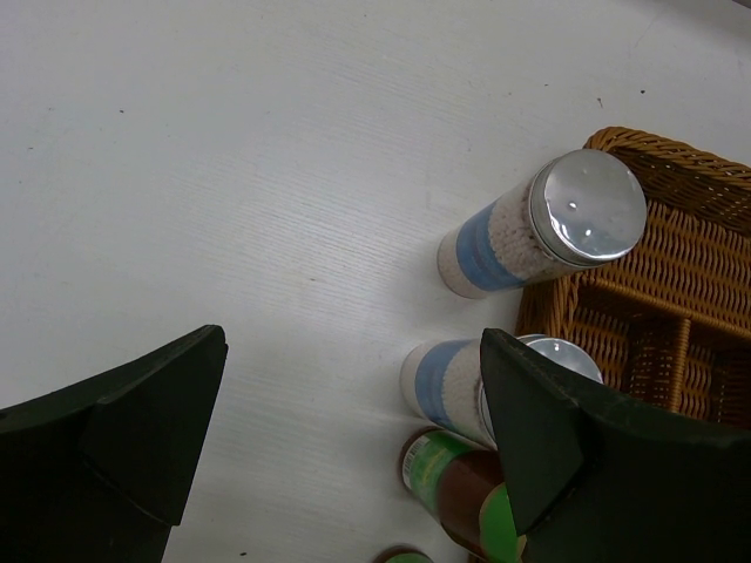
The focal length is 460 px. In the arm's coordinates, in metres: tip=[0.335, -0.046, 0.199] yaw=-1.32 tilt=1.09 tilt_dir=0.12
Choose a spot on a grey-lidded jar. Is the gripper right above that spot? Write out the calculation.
Grey-lidded jar: pixel (572, 219)
Spot straight below the gripper: (299, 357)
Error right in the image ≈ 0.112 m
Error up in the image ≈ 0.060 m
Image right, in the arm's axes = (cos(yaw), sin(yaw)) = (cos(-1.32), sin(-1.32)) = (0.248, -0.969)
Image up, in the arm's axes = (-sin(yaw), cos(yaw)) = (0.969, 0.248)
Move = error right × image right + error up × image up = 0.112 × (0.248, -0.969) + 0.060 × (0.969, 0.248) = (0.086, -0.094) m
Goal = tip + move = (0.335, -0.046) + (0.086, -0.094) = (0.421, -0.140) m
Distance to move = √(0.086² + (-0.094)²) = 0.127 m
Lined up (within 0.02 m)? 0.127 ≥ 0.02, so no
